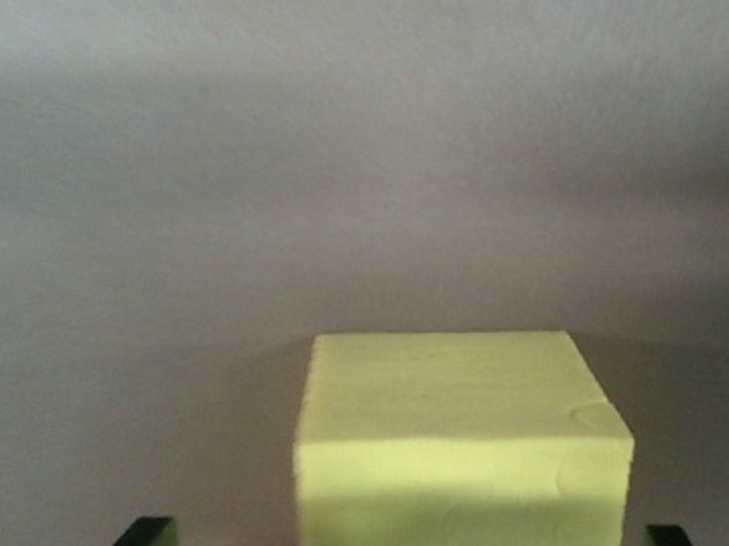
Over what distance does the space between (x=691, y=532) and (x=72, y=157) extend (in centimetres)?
18.6

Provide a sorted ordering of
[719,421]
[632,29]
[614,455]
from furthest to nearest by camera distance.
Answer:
[719,421]
[632,29]
[614,455]

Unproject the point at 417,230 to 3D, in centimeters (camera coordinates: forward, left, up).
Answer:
(18.9, -1.3, 1.0)

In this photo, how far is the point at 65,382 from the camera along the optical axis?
0.203 meters

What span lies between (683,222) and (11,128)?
0.158m

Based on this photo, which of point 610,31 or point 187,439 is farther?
point 187,439

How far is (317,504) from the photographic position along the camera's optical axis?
0.137 metres

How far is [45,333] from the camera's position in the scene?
199 millimetres

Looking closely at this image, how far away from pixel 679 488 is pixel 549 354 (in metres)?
0.065

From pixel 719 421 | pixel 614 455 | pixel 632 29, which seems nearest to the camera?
pixel 614 455

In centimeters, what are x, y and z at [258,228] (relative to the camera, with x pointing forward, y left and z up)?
(19.0, 2.4, 1.1)

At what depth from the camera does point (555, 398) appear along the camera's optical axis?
0.493 ft

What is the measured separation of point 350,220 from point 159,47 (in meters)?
0.057

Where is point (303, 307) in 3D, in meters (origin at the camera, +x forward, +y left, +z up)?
(0.195, 0.014, -0.008)

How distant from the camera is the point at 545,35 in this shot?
175 millimetres

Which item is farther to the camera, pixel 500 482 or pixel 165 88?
pixel 165 88

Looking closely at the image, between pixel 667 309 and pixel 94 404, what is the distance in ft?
0.476

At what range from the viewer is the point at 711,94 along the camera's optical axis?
0.177 metres

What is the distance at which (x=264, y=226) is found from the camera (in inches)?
7.49

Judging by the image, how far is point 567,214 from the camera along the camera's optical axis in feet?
0.610

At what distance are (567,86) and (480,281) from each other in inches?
2.00

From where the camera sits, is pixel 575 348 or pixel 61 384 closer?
pixel 575 348

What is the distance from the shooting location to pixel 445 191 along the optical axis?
18.6 cm
